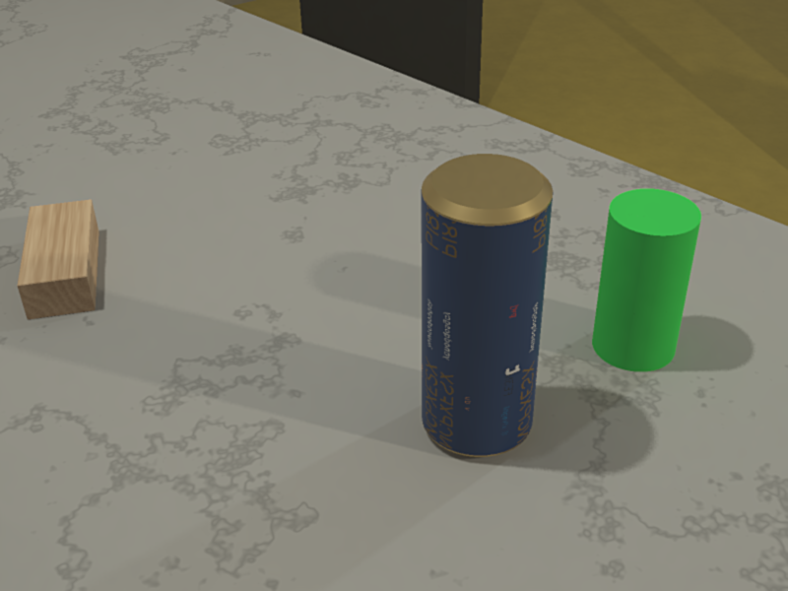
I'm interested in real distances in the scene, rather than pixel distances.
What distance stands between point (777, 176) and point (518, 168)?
2.041 m

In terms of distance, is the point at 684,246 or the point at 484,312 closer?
the point at 484,312

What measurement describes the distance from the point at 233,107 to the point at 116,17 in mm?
239

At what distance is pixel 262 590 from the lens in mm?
402

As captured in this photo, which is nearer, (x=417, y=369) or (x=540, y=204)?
(x=540, y=204)

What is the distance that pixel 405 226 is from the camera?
62.3 centimetres

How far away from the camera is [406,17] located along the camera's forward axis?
2.437 m

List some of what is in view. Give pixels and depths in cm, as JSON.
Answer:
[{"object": "block", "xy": [59, 260], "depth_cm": 55.5}]

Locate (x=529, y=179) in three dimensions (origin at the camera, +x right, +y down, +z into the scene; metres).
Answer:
(0.054, -0.047, 0.399)

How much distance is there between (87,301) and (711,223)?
1.241 ft

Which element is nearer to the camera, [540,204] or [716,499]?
[540,204]

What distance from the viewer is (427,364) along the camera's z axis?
17.38 inches

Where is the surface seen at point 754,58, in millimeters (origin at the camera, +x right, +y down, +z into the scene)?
(1015, -668, 2798)

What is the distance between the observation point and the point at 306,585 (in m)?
0.404

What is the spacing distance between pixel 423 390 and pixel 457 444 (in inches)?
1.16

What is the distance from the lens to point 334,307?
0.555 meters

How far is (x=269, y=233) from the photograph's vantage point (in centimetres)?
61.8

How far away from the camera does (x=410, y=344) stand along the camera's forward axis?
528 mm
